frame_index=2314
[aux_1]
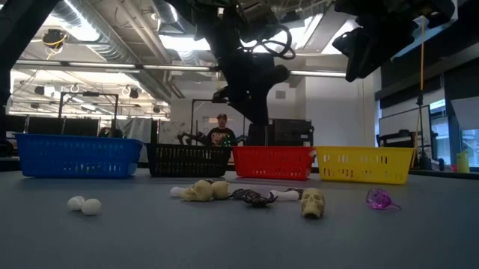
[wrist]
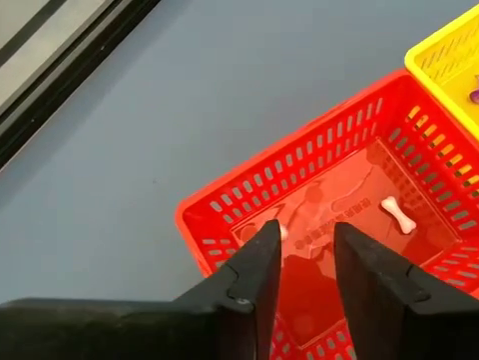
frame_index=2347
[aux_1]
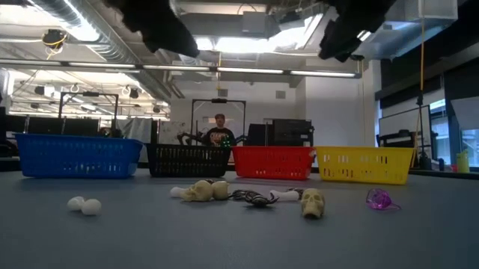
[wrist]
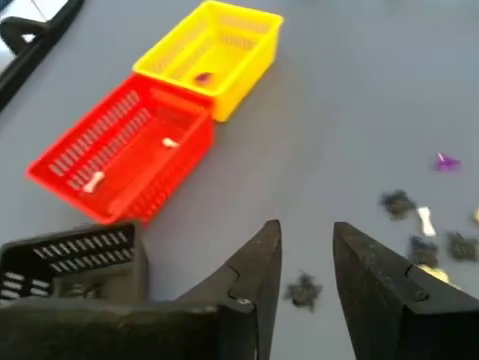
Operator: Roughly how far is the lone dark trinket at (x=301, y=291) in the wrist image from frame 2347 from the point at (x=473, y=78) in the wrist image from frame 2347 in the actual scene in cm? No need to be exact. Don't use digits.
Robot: Thirty-three centimetres.
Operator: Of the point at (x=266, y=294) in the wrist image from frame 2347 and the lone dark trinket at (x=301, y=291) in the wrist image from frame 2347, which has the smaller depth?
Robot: The point at (x=266, y=294) in the wrist image from frame 2347.
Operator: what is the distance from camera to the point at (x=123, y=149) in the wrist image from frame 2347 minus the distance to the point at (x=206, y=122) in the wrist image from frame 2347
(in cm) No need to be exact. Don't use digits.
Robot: Six centimetres.
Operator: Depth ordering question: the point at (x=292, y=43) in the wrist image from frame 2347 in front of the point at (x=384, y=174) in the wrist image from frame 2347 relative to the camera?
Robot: No.
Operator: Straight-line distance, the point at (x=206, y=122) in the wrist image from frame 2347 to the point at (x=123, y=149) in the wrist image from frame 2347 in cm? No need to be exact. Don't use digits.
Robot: Twelve centimetres.
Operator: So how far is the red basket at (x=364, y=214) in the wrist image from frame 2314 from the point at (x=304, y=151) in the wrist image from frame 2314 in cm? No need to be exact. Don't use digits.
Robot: Six centimetres.
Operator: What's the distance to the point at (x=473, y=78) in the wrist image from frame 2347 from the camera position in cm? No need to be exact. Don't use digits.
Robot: Thirty-six centimetres.
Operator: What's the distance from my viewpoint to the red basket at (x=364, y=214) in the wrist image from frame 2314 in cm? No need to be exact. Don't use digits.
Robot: Twenty centimetres.
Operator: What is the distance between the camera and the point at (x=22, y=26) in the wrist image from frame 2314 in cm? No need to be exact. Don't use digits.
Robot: Twenty-nine centimetres.
